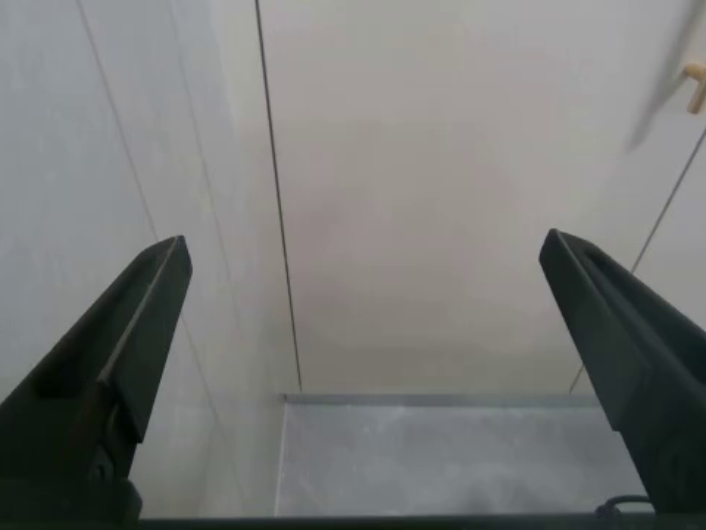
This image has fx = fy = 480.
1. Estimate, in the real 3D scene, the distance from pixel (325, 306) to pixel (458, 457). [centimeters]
Around 33.4 cm.
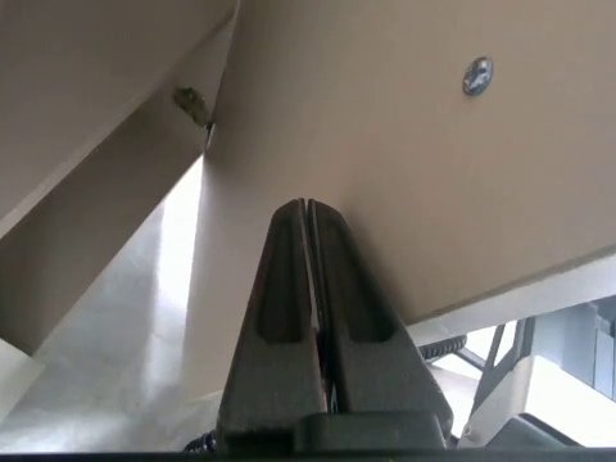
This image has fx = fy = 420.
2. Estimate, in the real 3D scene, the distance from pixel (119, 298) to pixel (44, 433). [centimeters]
Around 20.9 cm.
